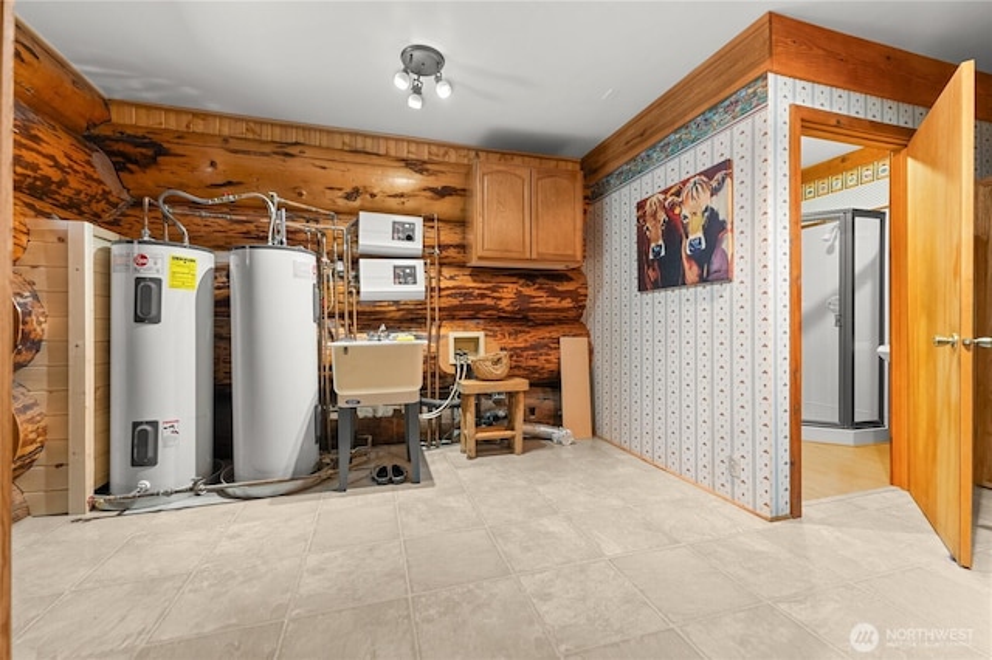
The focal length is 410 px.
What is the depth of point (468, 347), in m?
3.734
